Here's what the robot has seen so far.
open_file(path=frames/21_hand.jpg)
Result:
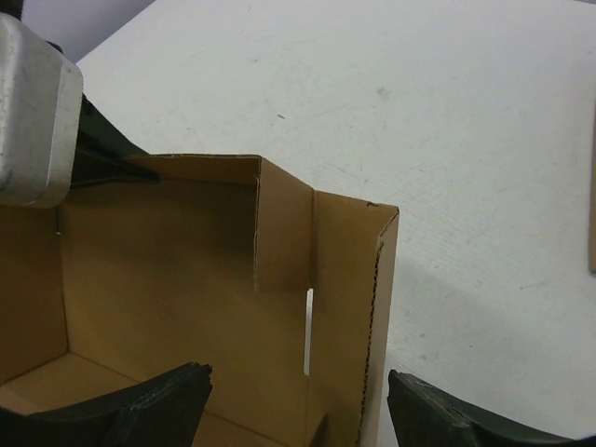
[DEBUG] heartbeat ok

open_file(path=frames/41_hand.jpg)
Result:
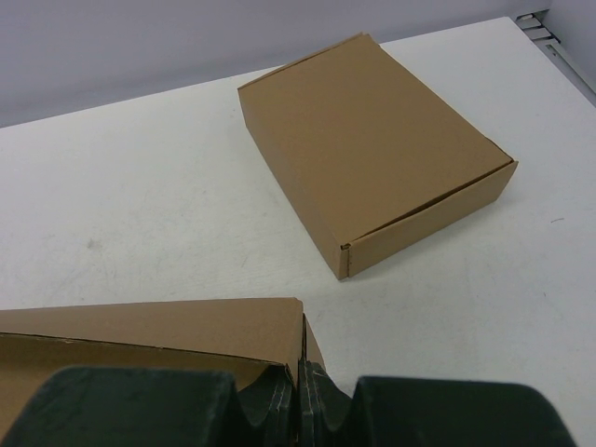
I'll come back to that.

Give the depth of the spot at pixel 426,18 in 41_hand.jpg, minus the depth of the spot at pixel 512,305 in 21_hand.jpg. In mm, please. 266 mm.
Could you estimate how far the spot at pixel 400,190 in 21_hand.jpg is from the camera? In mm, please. 370 mm.
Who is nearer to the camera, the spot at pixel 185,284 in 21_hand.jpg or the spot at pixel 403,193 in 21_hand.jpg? The spot at pixel 185,284 in 21_hand.jpg.
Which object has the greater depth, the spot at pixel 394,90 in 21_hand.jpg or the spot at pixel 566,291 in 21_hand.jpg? The spot at pixel 394,90 in 21_hand.jpg.
